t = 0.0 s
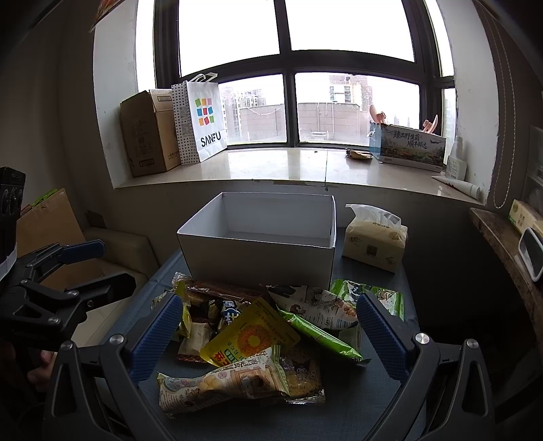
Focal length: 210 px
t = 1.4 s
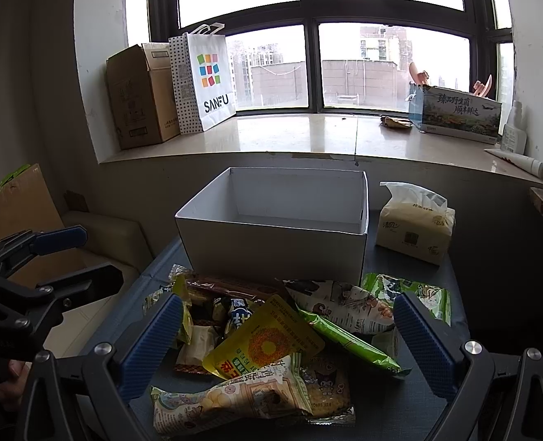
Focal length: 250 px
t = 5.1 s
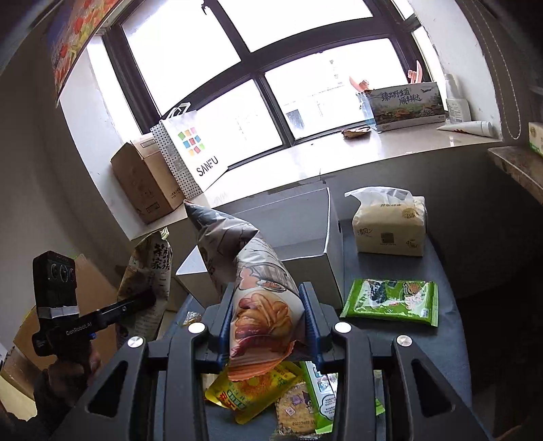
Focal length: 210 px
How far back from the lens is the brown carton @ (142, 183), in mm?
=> roughly 809 mm
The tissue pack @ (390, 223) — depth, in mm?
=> roughly 304 mm
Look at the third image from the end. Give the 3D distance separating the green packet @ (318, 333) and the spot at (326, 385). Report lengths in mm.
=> roughly 89 mm
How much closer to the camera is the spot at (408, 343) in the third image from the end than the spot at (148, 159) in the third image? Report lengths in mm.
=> 704 mm
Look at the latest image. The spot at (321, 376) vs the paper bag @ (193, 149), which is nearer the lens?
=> the spot at (321, 376)
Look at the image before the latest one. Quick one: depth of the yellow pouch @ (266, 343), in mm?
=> roughly 264 mm
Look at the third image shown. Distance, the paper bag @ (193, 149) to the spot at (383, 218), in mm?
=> roughly 893 mm
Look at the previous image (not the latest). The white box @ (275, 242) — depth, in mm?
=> roughly 347 mm
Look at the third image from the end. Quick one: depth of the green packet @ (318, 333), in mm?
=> roughly 237 mm
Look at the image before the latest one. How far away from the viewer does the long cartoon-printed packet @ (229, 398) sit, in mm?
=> roughly 196 mm
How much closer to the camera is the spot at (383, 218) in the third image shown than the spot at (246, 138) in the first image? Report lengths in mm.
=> 775 mm
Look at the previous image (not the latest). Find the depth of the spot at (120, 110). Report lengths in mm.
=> roughly 790 mm
